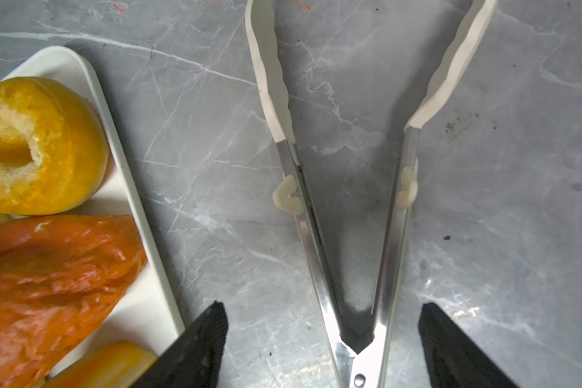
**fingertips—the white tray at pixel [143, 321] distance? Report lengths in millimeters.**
146 mm

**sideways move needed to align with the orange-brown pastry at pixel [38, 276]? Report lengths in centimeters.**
left 14.8 cm

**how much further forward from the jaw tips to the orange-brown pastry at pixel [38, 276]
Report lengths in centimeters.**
3.6 cm

